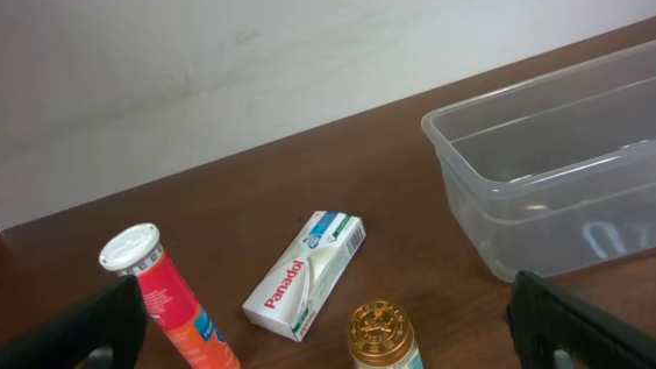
How far is the white cap seen at (128, 247) from me, looking through this camera? Roughly is fine. Answer in a sentence. -> Seen from the camera, the white cap seen at (128, 247) lies at a depth of 20 cm.
What is the longest measurement of the white Panadol box seen at (284, 304)? Roughly is fine. Answer in a sentence. -> The maximum extent of the white Panadol box seen at (284, 304) is roughly 12 cm.
Is the white Panadol box seen at (284, 304) small enough across to fit a 4 cm opening? Answer yes or no. -> no
Any idea how far the container seen at (568, 149) is from the small gold-capped jar seen at (379, 327)? Roughly is fine. Answer in a sentence. -> Measured point to point, the container seen at (568, 149) and the small gold-capped jar seen at (379, 327) are 27 cm apart.
In the actual world, the white cap seen at (128, 247) is how far from the white Panadol box seen at (284, 304)? Roughly is fine. Answer in a sentence. -> Going straight from the white cap seen at (128, 247) to the white Panadol box seen at (284, 304) covers 13 cm.
